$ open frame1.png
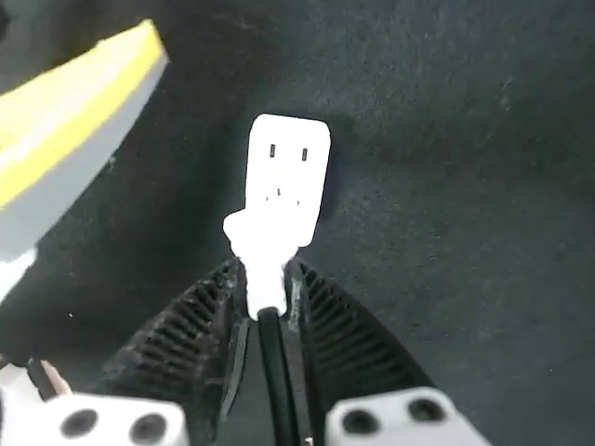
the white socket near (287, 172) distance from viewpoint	16.2 centimetres.
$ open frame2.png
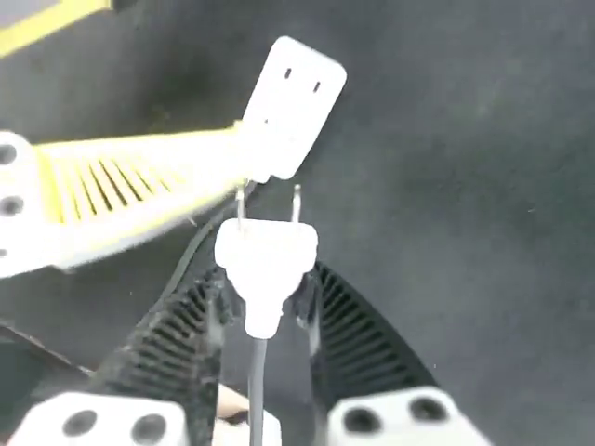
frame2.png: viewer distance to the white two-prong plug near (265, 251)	12.1 centimetres.
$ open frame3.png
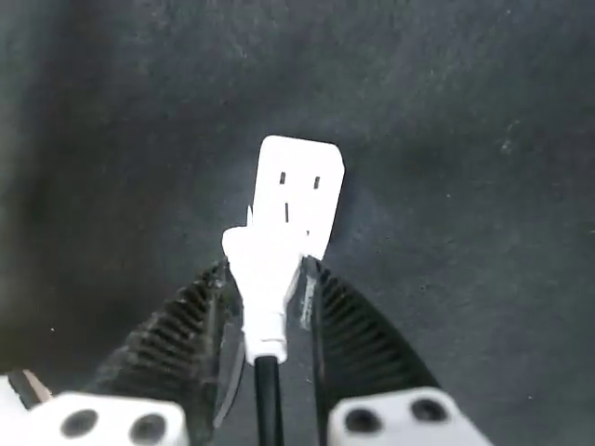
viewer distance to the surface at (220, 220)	17.9 centimetres.
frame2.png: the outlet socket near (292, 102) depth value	16.2 centimetres.
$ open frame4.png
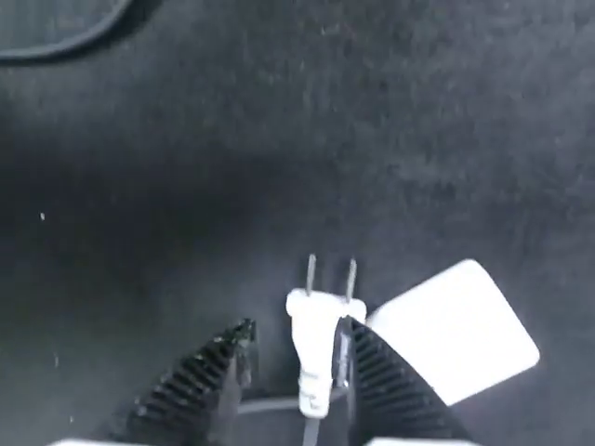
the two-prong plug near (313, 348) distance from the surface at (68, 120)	10.0 centimetres.
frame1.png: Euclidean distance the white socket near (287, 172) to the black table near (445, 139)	6.6 centimetres.
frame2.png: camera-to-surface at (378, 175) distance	19.6 centimetres.
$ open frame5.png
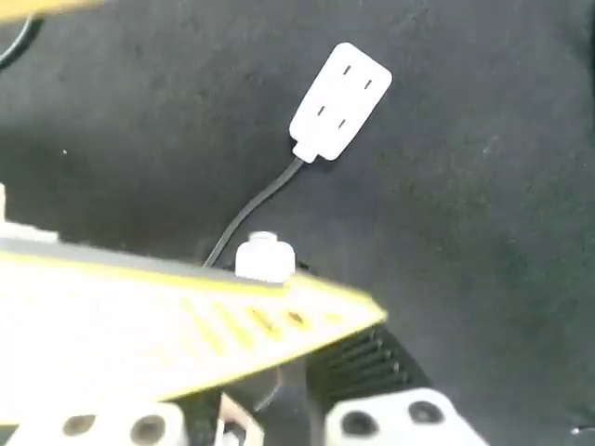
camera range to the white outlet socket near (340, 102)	21.9 centimetres.
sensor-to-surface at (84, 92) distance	21.6 centimetres.
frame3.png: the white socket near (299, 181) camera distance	15.3 centimetres.
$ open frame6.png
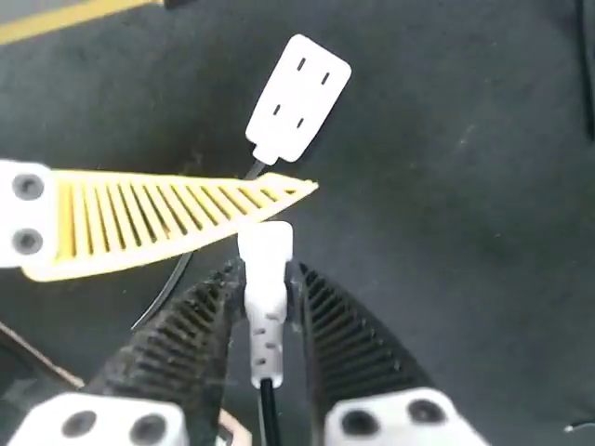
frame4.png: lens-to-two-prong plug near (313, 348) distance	13.6 centimetres.
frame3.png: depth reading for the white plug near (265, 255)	12.9 centimetres.
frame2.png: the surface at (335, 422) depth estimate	7.3 centimetres.
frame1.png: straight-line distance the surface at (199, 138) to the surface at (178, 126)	0.9 centimetres.
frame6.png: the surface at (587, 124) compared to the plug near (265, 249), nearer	The plug near (265, 249).
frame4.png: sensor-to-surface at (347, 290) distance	14.0 centimetres.
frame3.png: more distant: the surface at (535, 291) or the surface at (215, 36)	The surface at (535, 291).
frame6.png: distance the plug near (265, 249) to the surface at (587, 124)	18.7 centimetres.
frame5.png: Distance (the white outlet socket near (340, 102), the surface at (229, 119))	5.9 centimetres.
